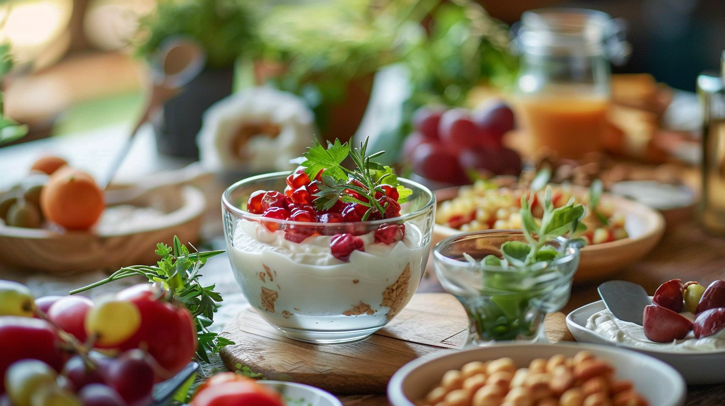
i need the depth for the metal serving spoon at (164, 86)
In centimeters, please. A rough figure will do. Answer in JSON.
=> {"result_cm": 114}
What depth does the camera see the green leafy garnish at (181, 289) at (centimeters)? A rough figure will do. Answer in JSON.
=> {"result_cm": 73}
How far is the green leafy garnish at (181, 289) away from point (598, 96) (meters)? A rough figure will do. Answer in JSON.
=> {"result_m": 0.60}
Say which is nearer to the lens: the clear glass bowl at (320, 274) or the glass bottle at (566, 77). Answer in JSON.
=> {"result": "clear glass bowl"}
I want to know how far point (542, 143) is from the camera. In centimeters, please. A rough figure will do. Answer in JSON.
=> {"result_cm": 120}
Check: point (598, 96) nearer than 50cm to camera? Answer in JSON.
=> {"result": false}
